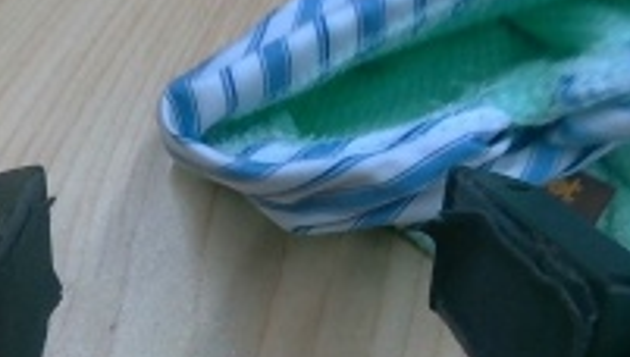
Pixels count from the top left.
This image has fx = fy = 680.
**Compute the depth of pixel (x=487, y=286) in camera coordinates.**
The depth of pixel (x=487, y=286) is 0.091 m.

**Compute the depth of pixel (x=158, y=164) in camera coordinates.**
The depth of pixel (x=158, y=164) is 0.157 m.

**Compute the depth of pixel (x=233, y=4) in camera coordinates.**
The depth of pixel (x=233, y=4) is 0.189 m.

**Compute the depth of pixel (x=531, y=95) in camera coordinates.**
The depth of pixel (x=531, y=95) is 0.114 m.

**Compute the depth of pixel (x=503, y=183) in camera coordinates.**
The depth of pixel (x=503, y=183) is 0.097 m.

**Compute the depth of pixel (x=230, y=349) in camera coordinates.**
The depth of pixel (x=230, y=349) is 0.132 m.

